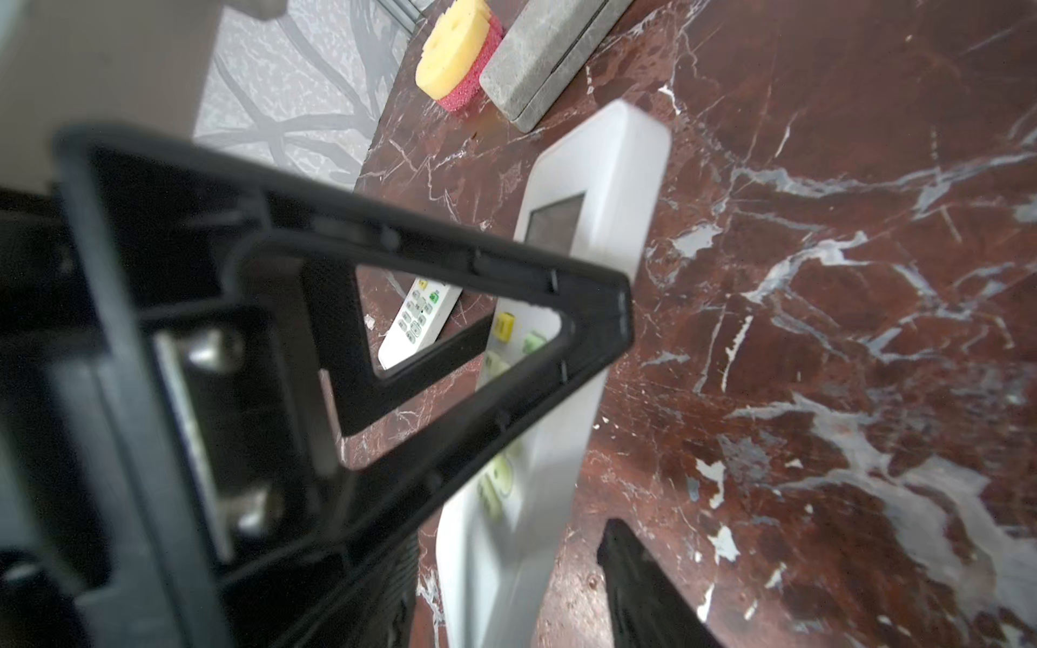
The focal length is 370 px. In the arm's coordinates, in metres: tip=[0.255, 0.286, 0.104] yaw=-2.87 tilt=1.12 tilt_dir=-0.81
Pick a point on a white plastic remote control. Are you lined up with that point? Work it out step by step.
White plastic remote control: at (430, 300)
Spot straight below the gripper: (500, 535)
Offset right in the picture ≈ -0.151 m
Offset up in the picture ≈ 0.154 m
Picture right, in the arm's axes = (cos(yaw), sin(yaw)) = (cos(-2.87), sin(-2.87)) = (-0.963, -0.268)
Picture up, in the arm's axes = (-sin(yaw), cos(yaw)) = (0.268, -0.963)
Move = offset right × picture right + offset up × picture up = -0.151 × (-0.963, -0.268) + 0.154 × (0.268, -0.963) = (0.187, -0.108) m
New position = tip + move = (0.255, 0.286) + (0.187, -0.108) = (0.442, 0.178) m
Length of the move = √(0.187² + (-0.108)²) = 0.216 m
Lined up (within 0.02 m)? 0.216 ≥ 0.02, so no
